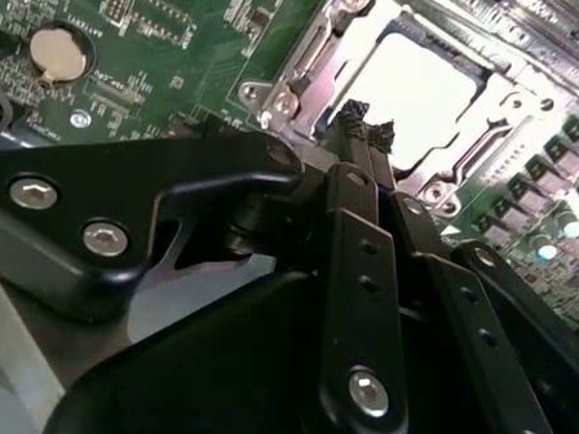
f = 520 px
Query: Guess how far the spot at (468, 309) is from the lens. Measure in centimetres.
Result: about 8.8 cm
Query: dist the cpu cover located at (489, 118) to the spot at (115, 41) (centimetres)?
Result: about 13.8 cm
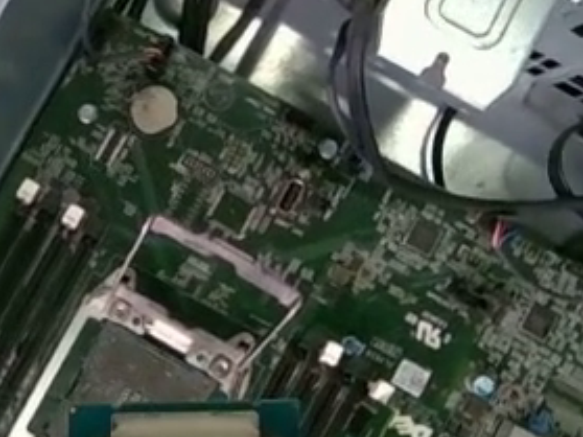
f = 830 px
Query: Guess how far the motherboard located at (458, 289) is from the lens. Measure in centimetres.
Result: about 35.8 cm
Query: dist the motherboard located at (458, 289) to the spot at (157, 335) (centimetres)?
Result: about 12.5 cm
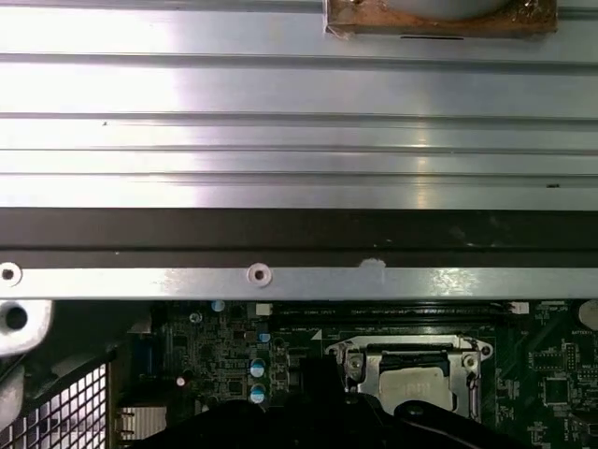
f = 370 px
Query: Guess how far the cover located at (360, 359) is from the lens. Measure in centimetres.
Result: about 21.8 cm
Query: dist the cover located at (360, 359) to the cpu located at (411, 385) (centimetres)?
Result: about 3.3 cm
